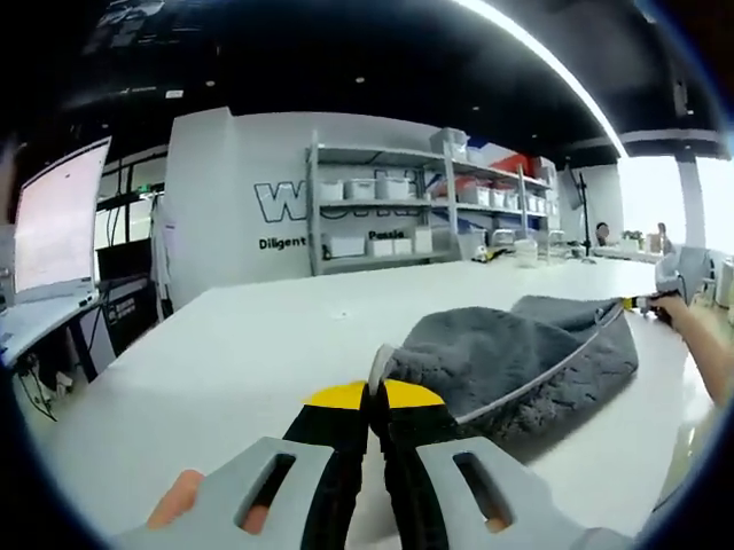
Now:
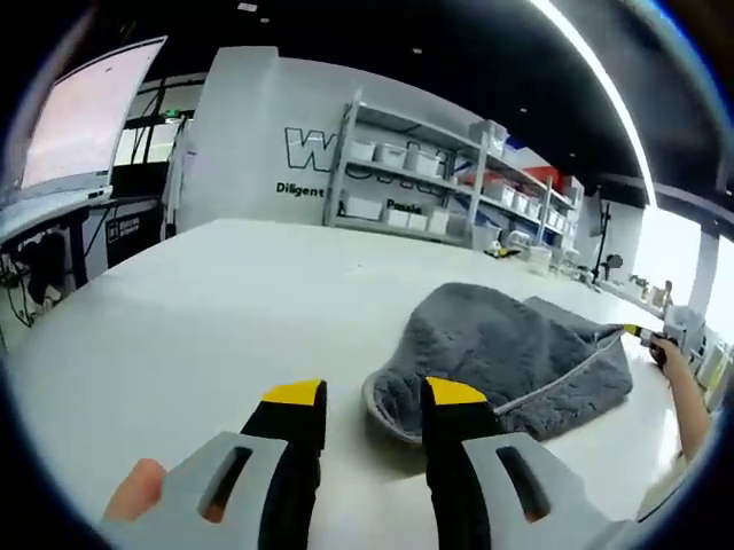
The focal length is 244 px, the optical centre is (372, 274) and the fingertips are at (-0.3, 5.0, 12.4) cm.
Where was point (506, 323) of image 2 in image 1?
[489, 340]
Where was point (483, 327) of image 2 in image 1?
[467, 348]
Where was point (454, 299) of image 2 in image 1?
[436, 328]
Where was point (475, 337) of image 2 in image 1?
[457, 363]
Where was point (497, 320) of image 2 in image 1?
[480, 339]
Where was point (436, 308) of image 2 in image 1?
[418, 342]
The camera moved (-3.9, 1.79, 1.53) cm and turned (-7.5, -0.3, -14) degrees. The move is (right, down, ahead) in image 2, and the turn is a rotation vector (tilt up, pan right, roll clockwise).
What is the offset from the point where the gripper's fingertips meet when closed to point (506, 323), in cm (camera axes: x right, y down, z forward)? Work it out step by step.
Same point in image 1: (489, 340)
Lens distortion: too large to triangulate
Depth by eye ~ 28.0 cm
Right of the camera ~ 17.6 cm
Down from the camera ~ 6.4 cm
Offset = (right, down, depth) - fingertips = (17.6, 6.4, 28.0) - (-0.3, 5.0, 12.4) = (17.9, 1.4, 15.6) cm
Between the fingers? no
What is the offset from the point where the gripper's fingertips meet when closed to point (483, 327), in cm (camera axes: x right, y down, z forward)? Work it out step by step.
Same point in image 1: (467, 348)
Lens distortion: too large to triangulate
Depth by eye ~ 26.9 cm
Right of the camera ~ 13.5 cm
Down from the camera ~ 6.4 cm
Offset = (right, down, depth) - fingertips = (13.5, 6.4, 26.9) - (-0.3, 5.0, 12.4) = (13.8, 1.4, 14.5) cm
Between the fingers? no
